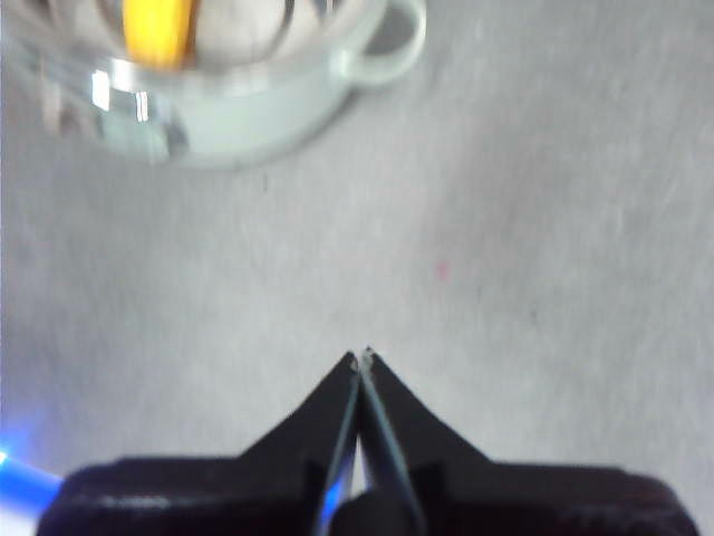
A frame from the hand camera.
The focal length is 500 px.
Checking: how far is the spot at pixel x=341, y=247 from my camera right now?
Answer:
401 mm
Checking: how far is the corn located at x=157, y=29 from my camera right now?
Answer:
344 mm
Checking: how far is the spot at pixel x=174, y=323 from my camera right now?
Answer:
367 mm
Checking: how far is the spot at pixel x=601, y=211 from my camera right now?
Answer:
456 mm
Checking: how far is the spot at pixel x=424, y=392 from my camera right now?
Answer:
401 mm
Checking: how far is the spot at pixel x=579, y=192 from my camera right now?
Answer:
453 mm
